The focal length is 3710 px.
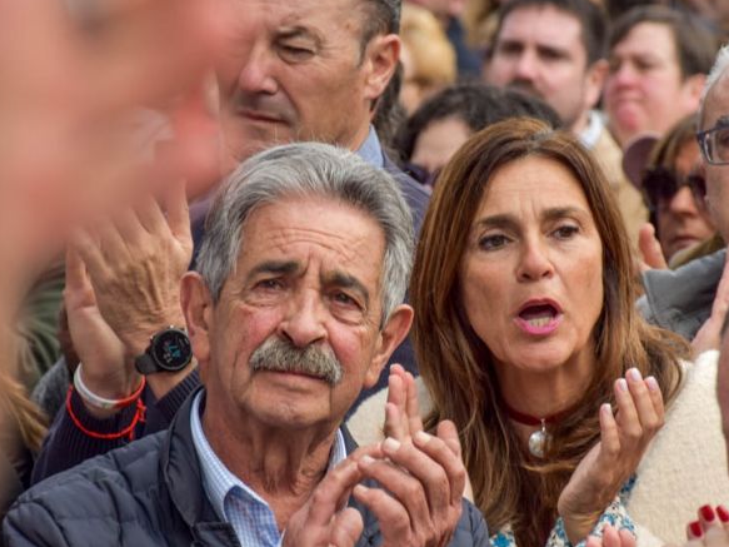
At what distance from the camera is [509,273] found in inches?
353

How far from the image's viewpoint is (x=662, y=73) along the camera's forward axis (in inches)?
669

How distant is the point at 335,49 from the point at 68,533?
13.9ft

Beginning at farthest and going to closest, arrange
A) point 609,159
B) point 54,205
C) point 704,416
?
point 609,159 → point 704,416 → point 54,205

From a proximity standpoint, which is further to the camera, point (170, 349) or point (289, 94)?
point (289, 94)

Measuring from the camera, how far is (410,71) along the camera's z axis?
18.1 meters

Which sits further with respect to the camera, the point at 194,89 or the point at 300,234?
the point at 300,234

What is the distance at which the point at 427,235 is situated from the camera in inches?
363

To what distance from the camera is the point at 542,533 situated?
8388 mm

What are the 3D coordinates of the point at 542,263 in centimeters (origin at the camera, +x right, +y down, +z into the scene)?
(42, -2, 884)

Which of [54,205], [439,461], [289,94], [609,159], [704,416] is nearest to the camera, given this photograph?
[54,205]

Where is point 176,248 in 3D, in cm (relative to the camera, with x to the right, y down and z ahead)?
(-46, -6, 914)

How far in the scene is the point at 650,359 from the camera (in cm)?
882

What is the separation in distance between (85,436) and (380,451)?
192 cm

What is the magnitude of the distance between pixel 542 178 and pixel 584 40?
26.2 ft

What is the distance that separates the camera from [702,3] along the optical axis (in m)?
26.4

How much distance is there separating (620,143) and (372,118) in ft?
20.0

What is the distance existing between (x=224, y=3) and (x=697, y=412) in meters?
6.67

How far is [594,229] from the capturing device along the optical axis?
906 centimetres

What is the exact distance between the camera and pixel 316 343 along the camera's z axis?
7649mm

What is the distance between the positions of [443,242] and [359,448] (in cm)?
165

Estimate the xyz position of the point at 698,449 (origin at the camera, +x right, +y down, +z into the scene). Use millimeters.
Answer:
(724, 382, 8035)
